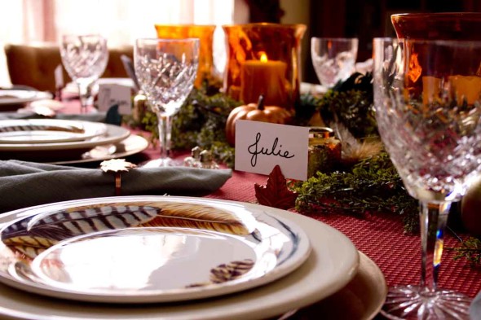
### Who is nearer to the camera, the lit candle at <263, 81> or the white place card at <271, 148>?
Pretty sure it's the white place card.

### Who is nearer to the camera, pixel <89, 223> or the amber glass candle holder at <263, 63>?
Pretty sure it's pixel <89, 223>.

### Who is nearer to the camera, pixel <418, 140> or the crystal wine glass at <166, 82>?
Pretty sure it's pixel <418, 140>.

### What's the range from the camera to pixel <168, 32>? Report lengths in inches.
Depth: 73.8 in.

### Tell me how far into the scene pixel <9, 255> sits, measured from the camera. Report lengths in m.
About 0.951 m.

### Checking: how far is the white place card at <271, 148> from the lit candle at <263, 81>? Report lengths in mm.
approx 377 mm

